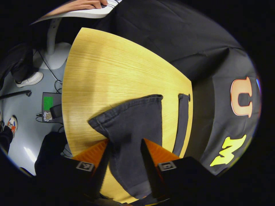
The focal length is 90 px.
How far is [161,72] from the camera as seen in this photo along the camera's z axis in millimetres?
278

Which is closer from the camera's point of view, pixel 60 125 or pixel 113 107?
pixel 113 107

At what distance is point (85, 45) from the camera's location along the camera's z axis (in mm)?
112

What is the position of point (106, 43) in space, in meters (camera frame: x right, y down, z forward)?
(-0.060, -0.139, 0.141)

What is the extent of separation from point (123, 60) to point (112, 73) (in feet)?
0.152

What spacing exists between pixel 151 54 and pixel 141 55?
54 millimetres

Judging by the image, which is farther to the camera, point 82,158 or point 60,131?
point 60,131

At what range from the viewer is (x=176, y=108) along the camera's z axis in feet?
1.145

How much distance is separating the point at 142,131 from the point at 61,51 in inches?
48.49

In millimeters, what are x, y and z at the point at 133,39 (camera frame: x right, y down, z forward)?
(-12, -608, 597)

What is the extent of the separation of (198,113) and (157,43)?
704 millimetres

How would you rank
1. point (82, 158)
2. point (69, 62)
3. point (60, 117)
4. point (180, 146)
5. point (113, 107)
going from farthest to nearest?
point (180, 146) > point (60, 117) > point (113, 107) > point (69, 62) > point (82, 158)

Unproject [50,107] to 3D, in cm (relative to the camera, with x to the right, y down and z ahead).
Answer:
(-44.6, 2.5, 31.7)

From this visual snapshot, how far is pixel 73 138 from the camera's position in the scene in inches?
3.92

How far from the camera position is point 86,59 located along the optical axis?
117mm

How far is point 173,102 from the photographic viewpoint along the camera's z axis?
0.327 m

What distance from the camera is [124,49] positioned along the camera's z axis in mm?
175

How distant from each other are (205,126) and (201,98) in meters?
0.240

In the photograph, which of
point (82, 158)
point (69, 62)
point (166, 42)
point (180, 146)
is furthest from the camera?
point (166, 42)

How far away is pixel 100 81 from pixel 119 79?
3.9cm

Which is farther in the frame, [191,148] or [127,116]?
[191,148]

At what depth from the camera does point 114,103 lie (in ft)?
0.505

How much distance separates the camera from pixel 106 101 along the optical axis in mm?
142
